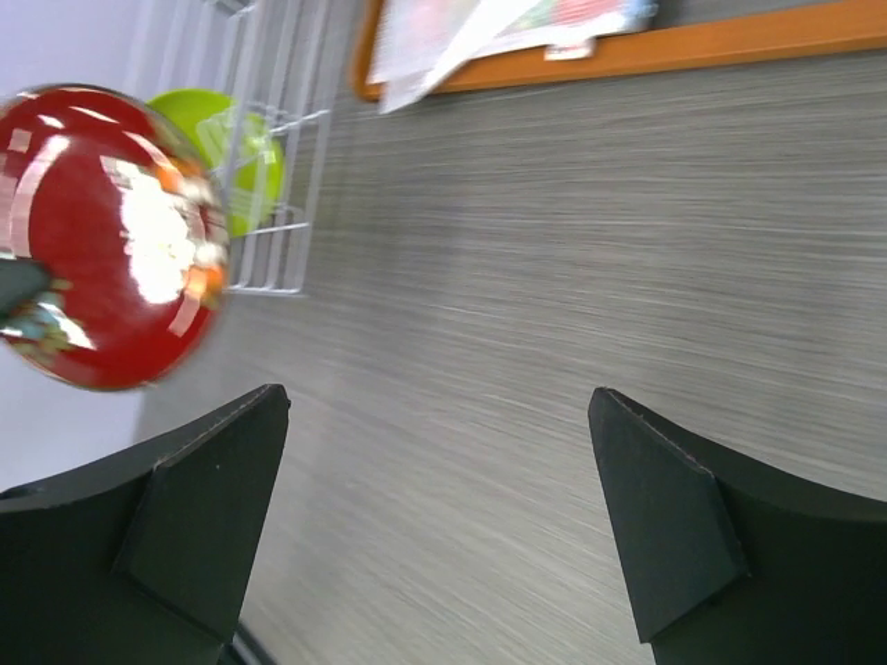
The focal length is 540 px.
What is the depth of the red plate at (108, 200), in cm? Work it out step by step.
Physical span ≈ 15.3 cm
Opposite edges: (113, 93), (113, 388)
Apparent span = 388 - 93 = 295 px
Depth = focal length * physical span / apparent span = 540 * 15.3 / 295 = 28.0 cm
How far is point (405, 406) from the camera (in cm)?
40.7
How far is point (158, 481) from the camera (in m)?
0.084
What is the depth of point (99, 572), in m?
0.070
